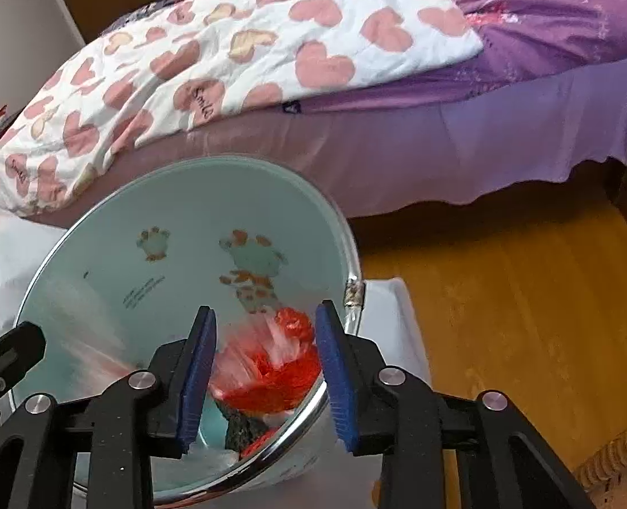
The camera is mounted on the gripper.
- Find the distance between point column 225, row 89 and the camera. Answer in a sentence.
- Point column 225, row 89 appears at a camera distance of 593 millimeters.
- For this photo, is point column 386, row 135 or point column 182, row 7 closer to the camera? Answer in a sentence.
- Between point column 386, row 135 and point column 182, row 7, the one more in the foreground is point column 386, row 135.
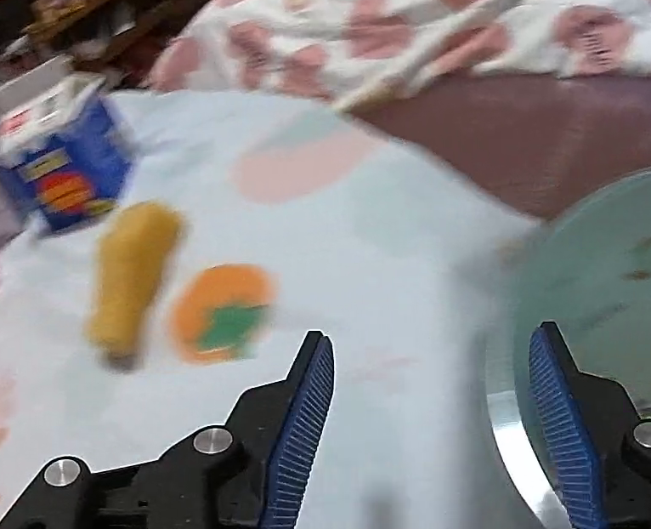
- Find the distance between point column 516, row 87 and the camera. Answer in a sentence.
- Point column 516, row 87 appears at a camera distance of 619 millimeters.
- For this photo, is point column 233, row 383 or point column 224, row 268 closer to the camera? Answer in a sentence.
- Between point column 233, row 383 and point column 224, row 268, the one more in the foreground is point column 233, row 383.
